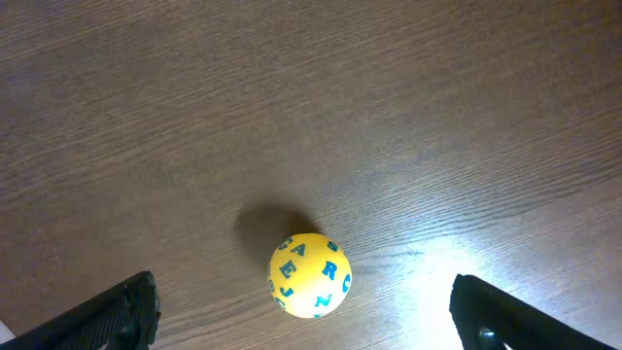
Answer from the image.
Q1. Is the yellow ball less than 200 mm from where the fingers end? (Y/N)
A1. Y

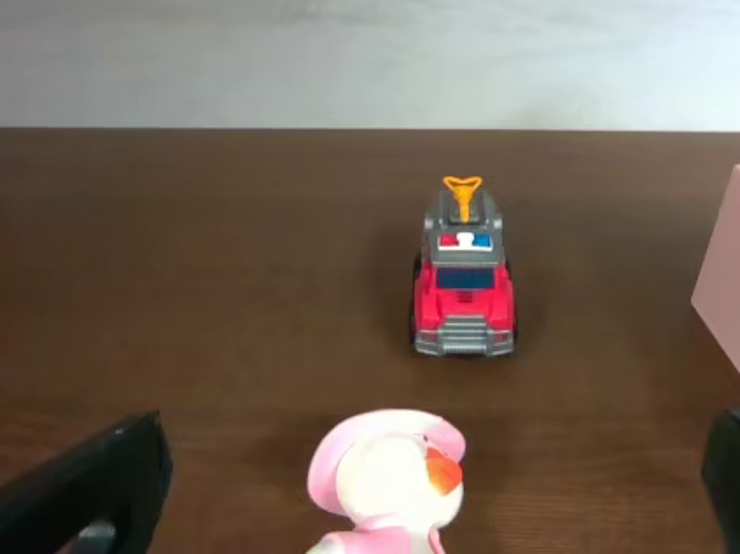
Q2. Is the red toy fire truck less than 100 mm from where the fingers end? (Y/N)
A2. N

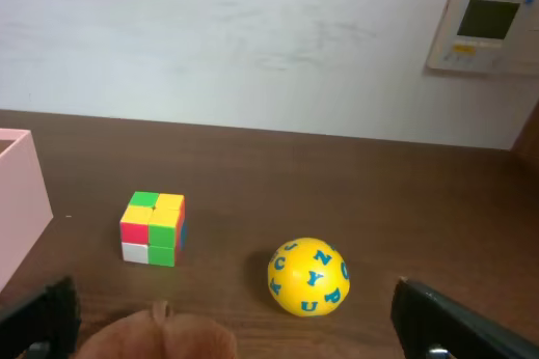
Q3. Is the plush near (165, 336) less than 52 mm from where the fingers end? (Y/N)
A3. N

